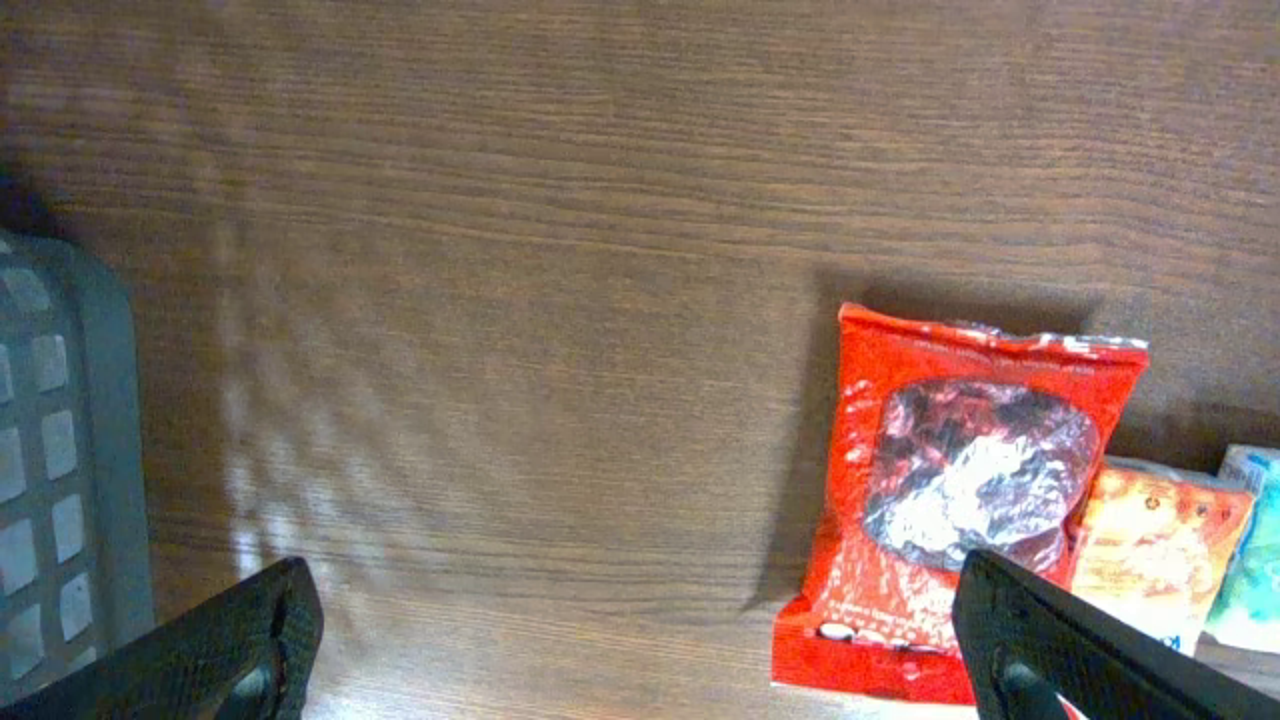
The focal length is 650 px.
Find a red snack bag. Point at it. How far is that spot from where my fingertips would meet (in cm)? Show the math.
Where the fingertips would meet: at (636, 590), depth: about 9.5 cm
Red snack bag: at (981, 409), depth: about 24.2 cm
Forward = object depth - fingertip depth = 24.2 - 9.5 = 14.7 cm
Right of the fingertips: about 12.8 cm
Down from the fingertips: about -1.6 cm
Total distance = sqrt(forward^2 + right^2 + down^2) = sqrt(14.7^2 + 12.8^2 + (-1.6)^2) = 19.6 cm
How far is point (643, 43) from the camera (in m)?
0.259
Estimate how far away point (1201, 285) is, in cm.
25.4
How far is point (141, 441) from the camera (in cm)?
31.6
